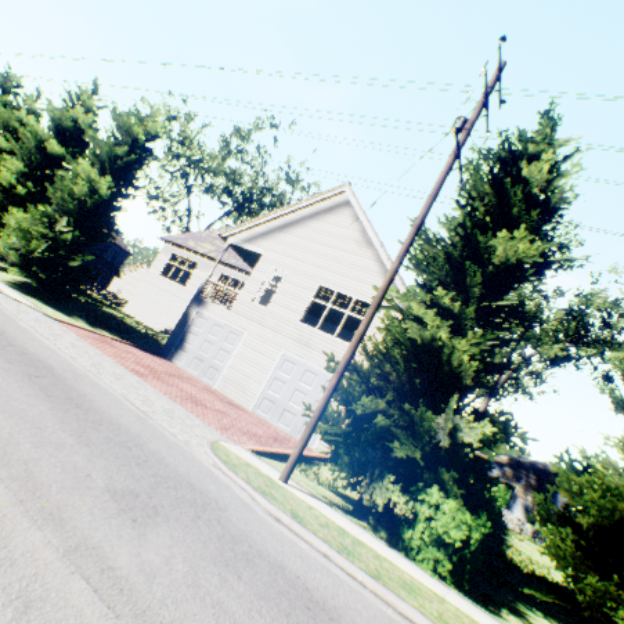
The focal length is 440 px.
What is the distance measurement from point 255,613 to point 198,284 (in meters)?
26.9

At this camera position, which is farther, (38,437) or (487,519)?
(487,519)

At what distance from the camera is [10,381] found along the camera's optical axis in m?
6.04

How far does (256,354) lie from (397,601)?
14194mm

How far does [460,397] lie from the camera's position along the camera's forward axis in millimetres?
11071

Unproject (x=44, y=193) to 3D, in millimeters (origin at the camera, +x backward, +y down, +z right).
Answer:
(-23823, -6581, -14833)

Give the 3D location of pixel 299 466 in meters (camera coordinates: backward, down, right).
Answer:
(-13.56, 4.76, -0.42)

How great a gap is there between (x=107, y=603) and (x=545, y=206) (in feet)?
43.4

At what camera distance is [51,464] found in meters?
4.25

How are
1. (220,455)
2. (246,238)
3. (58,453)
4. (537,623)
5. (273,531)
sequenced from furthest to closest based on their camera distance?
(246,238), (537,623), (220,455), (273,531), (58,453)

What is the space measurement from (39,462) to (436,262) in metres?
10.0

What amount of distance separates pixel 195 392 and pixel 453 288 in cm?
1006

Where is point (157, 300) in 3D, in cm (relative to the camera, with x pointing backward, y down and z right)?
(-3007, -75, -1077)

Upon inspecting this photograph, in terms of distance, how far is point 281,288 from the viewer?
20.5 metres

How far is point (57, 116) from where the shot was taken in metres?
23.0

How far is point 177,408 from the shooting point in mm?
11823

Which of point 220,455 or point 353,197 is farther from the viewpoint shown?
point 353,197

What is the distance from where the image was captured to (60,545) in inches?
121

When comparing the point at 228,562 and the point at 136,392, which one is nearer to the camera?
the point at 228,562

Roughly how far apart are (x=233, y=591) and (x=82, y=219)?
67.9 feet

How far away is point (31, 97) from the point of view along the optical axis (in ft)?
86.7

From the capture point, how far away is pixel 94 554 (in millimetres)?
3207

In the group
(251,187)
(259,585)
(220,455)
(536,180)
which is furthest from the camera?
(251,187)
